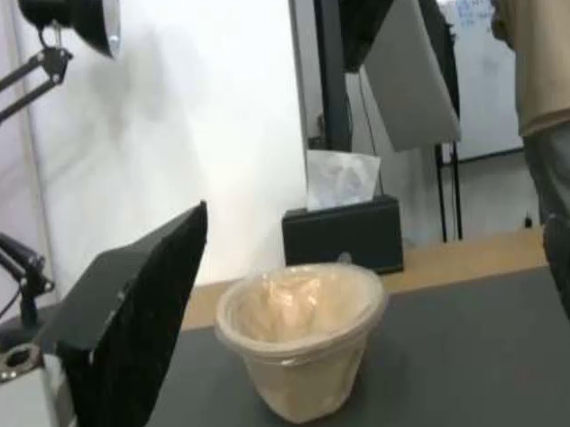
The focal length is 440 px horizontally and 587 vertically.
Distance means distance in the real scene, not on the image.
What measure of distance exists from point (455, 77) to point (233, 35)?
142.8cm

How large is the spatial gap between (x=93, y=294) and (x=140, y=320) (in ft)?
0.035

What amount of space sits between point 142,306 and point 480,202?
10.036ft

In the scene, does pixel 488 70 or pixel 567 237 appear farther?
pixel 488 70

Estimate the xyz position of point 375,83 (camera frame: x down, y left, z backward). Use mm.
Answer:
(-501, -470, -2206)

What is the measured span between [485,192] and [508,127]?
0.356 m

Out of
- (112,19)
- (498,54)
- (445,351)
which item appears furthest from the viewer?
(498,54)

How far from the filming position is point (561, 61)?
111.5cm

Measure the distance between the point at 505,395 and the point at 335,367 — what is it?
14.3cm

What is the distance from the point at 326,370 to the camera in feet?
1.079

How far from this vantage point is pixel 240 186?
0.914m

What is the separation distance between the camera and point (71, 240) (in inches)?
37.47

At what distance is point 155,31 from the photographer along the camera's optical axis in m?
0.917

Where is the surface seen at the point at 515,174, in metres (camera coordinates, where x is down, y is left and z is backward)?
(-0.206, -1.578, -2.812)

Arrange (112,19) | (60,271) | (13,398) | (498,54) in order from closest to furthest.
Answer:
1. (13,398)
2. (112,19)
3. (60,271)
4. (498,54)

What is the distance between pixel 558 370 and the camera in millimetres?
348

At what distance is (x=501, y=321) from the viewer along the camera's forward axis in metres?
0.459

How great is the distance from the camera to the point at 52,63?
2.505ft

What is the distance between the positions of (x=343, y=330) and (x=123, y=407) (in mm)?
234

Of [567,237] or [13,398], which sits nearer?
[13,398]

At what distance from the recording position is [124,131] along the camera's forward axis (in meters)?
0.932

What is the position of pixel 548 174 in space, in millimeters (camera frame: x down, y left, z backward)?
(-93, -813, -1252)
